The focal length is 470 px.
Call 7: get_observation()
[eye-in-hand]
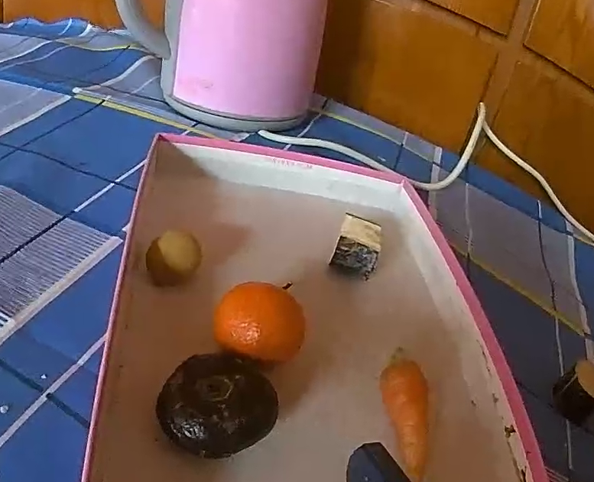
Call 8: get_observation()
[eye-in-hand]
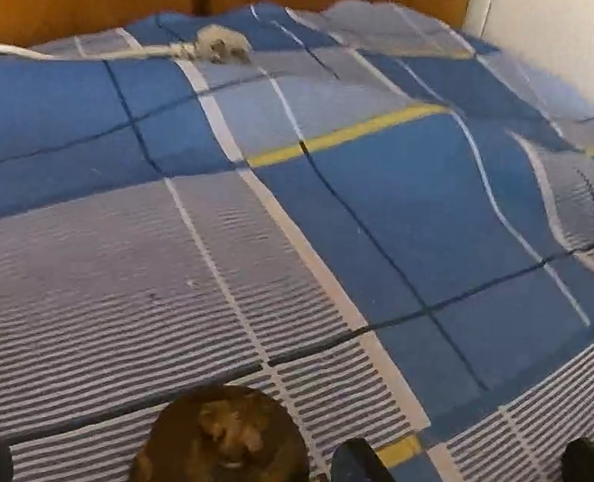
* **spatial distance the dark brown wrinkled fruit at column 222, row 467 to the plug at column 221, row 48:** 26.8 cm
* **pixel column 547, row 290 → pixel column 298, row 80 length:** 17.2 cm
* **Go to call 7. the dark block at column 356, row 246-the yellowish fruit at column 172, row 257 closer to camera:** The yellowish fruit
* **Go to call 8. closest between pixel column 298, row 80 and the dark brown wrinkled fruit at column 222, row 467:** The dark brown wrinkled fruit at column 222, row 467
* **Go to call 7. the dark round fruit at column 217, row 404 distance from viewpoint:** 15.6 cm
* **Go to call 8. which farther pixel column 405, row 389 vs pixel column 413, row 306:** Pixel column 413, row 306
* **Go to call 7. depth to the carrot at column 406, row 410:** 19.3 cm
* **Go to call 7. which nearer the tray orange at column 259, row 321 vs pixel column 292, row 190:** The tray orange at column 259, row 321
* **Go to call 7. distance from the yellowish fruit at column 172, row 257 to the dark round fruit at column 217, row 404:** 8.7 cm
